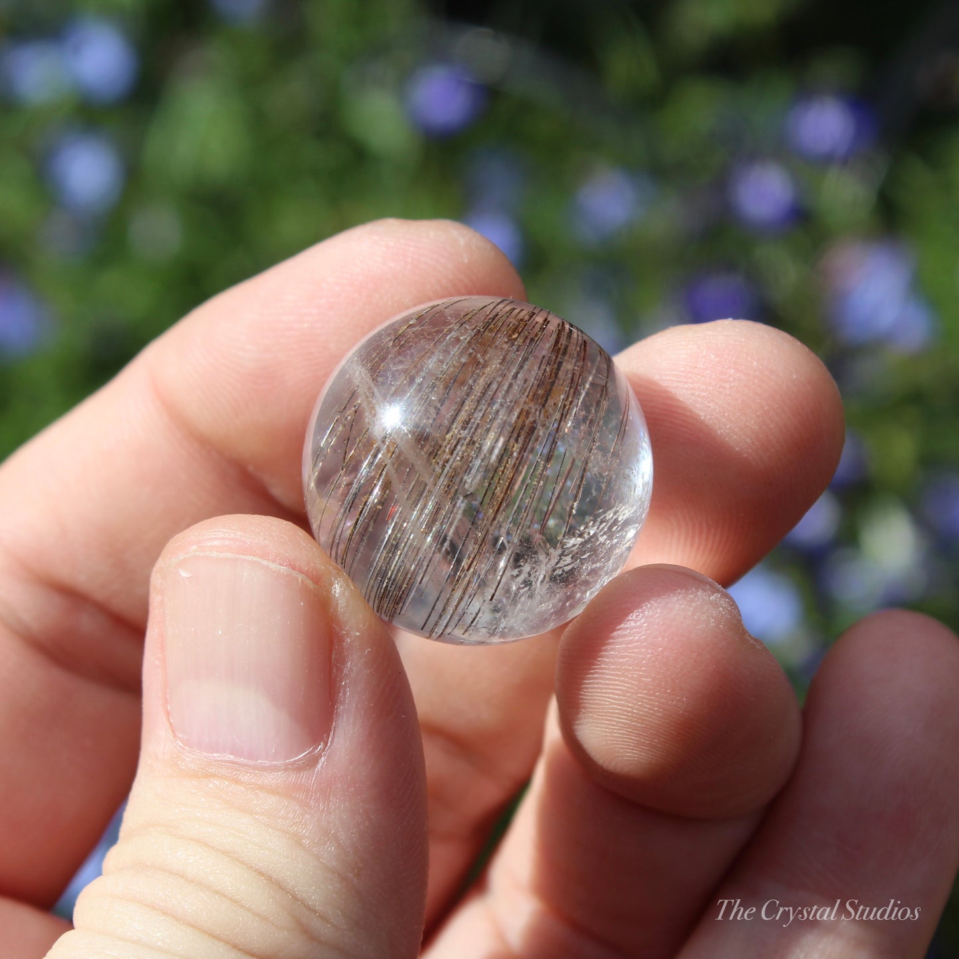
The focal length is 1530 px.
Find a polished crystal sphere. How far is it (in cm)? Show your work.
Location: (478, 469)
Edges: (326, 388), (628, 553)
Span in pixels = sqrt((628 - 326)^2 + (553 - 388)^2) = 344 px
Actual span ≈ 2.5 cm
Depth = focal length * actual span / span in pixels = 1530 * 2.5 / 344 = 11.1 cm
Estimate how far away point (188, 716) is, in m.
0.112
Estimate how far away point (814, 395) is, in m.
0.131
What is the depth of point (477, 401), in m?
0.111
